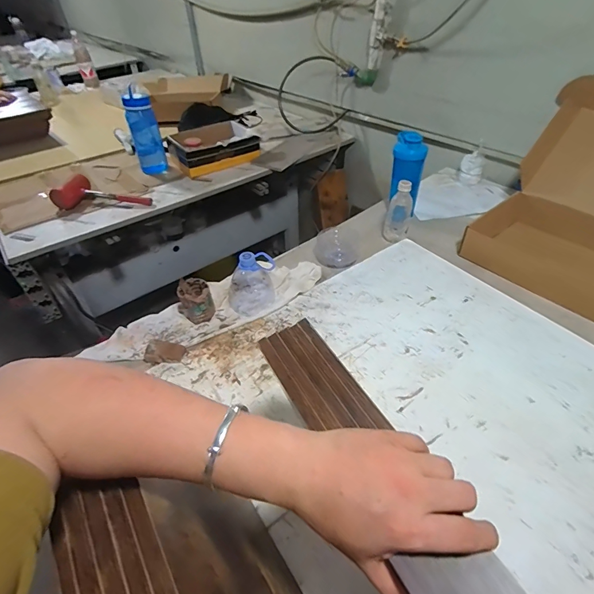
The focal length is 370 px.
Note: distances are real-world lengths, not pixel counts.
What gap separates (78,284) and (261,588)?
154.0cm

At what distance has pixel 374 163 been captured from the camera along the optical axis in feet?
5.438

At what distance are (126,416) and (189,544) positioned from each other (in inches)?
4.66

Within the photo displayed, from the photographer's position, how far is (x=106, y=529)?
0.859 feet

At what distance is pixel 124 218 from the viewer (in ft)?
3.986

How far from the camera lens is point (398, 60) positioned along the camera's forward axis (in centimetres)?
131.8

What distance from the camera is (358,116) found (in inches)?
62.81

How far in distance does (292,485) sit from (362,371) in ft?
1.454

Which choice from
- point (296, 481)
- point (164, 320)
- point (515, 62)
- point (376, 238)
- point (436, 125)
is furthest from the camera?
point (436, 125)

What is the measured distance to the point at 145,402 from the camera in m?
0.257

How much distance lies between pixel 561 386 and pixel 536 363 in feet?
0.176

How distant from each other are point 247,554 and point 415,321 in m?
0.539

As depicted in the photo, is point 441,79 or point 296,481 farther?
point 441,79

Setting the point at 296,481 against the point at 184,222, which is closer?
the point at 296,481

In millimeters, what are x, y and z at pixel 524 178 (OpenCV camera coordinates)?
(610, -319, 994)

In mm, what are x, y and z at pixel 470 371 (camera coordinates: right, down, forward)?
(315, 135, 673)

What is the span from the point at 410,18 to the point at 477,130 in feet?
1.422

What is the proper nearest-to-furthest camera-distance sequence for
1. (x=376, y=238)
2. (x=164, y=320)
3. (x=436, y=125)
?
(x=164, y=320) → (x=376, y=238) → (x=436, y=125)

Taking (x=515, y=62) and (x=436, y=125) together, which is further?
(x=436, y=125)

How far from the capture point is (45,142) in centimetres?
172.0

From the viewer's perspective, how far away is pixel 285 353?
0.370m

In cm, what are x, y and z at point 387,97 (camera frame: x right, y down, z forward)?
(34.9, -77.3, 143.2)

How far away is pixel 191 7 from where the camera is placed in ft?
7.030
